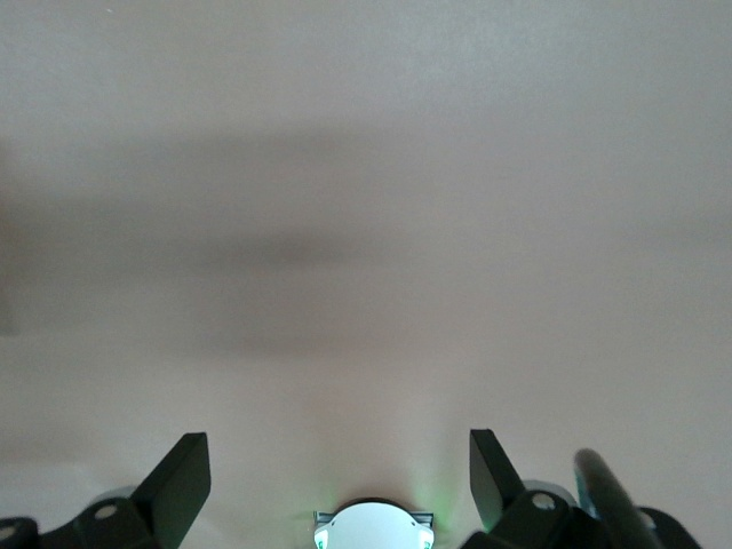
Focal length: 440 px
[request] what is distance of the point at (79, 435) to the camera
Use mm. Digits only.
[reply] 652
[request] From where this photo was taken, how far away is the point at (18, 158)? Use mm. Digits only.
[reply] 488
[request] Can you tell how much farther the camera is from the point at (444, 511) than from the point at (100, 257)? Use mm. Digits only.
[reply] 163
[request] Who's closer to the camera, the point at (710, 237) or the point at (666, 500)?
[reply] point at (710, 237)
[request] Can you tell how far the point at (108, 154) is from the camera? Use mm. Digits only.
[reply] 484
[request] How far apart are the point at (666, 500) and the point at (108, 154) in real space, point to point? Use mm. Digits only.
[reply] 905
